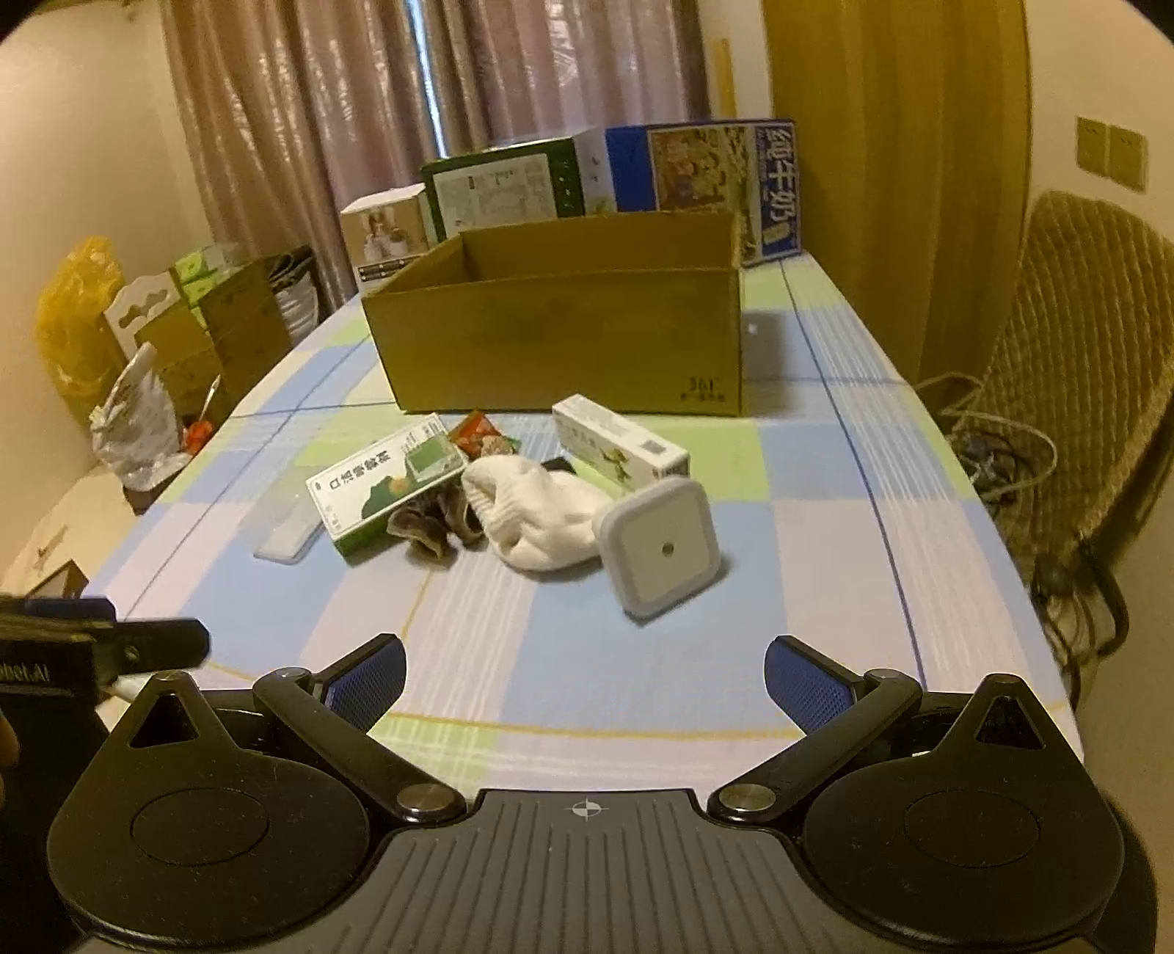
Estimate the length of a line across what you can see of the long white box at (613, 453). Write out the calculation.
Physical size ≈ 4.8 cm
Endpoints: (601, 475), (632, 420)
Size in pixels = √((632 - 601)² + (475 - 420)²) = 63 px
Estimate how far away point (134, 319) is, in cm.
116.0
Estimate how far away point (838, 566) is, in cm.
31.1
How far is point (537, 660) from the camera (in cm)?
29.4
